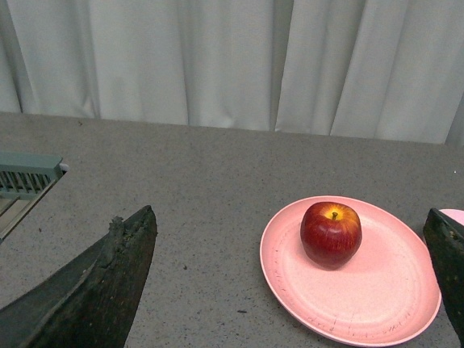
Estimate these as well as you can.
### If the apple were pushed to the right in the image, would it end up nearer the photo's centre?
no

### Suppose a robot drags the apple a little to the right. Relative to the image, is that toward the centre or away from the centre?
away from the centre

